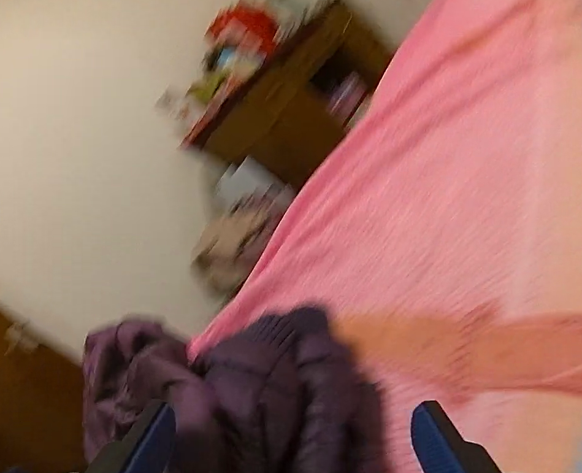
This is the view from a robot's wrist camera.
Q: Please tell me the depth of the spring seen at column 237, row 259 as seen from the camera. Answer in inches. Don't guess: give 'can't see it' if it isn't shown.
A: can't see it
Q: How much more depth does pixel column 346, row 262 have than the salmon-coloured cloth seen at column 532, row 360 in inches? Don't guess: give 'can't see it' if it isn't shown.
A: 6.3 in
